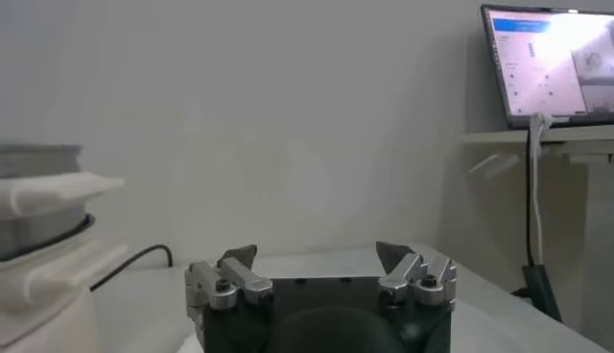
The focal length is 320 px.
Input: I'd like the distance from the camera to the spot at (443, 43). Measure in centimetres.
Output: About 63.3 centimetres.
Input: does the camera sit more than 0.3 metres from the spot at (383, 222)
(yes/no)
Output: Yes.
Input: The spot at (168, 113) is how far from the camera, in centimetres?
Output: Its depth is about 55.9 centimetres.
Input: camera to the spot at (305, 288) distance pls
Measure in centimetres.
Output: About 15.7 centimetres.
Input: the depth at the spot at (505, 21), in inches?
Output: 23.9 inches from the camera.
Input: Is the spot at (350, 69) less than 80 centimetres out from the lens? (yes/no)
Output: Yes.
